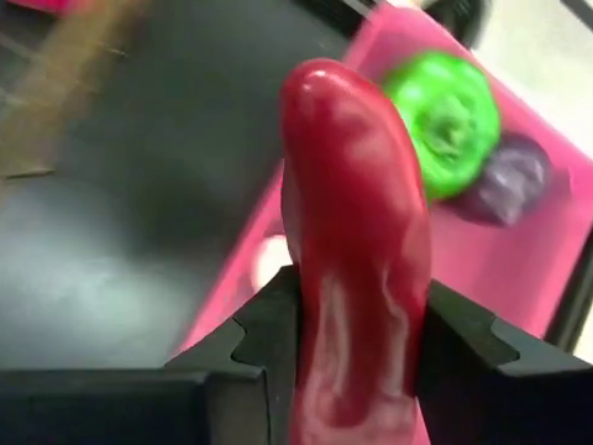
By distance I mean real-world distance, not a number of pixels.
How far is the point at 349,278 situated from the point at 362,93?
3.6cm

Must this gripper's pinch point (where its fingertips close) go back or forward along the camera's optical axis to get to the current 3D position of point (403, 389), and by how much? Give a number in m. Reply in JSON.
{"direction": "back", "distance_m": 0.023}

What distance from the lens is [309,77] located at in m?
0.075

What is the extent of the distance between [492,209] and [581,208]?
0.069 m

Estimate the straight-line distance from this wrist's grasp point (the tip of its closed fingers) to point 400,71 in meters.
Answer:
0.144

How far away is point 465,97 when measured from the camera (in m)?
0.202

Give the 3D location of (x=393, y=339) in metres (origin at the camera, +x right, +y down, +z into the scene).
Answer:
(0.020, 0.024, 0.082)

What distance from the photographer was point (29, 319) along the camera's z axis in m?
0.225

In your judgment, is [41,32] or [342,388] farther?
[41,32]

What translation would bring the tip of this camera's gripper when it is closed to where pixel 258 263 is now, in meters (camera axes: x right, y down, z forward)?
(-0.037, 0.004, 0.111)

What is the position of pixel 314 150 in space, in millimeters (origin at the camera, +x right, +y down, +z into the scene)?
(4, -14, 76)

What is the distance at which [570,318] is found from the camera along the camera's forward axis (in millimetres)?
311

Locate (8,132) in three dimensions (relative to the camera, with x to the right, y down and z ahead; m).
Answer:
(-0.151, -0.047, 0.219)

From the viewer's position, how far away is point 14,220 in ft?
0.727

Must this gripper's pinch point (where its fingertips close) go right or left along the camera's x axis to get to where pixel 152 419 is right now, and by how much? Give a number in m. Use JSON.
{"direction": "left", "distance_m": 0.030}

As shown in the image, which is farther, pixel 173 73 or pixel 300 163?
pixel 173 73

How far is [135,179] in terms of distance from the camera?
23.7 cm

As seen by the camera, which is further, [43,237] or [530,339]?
[43,237]

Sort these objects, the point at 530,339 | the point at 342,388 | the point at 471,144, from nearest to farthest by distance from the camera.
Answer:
the point at 530,339
the point at 342,388
the point at 471,144

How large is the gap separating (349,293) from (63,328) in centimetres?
20.9

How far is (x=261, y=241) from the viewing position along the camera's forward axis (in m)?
0.219

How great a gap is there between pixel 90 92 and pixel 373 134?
208 mm

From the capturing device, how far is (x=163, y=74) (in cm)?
23.9

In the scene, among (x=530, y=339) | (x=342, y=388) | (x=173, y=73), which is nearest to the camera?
(x=530, y=339)

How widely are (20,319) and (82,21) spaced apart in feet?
0.543

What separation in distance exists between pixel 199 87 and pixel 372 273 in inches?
7.99

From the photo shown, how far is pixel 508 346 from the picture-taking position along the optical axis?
0.203ft
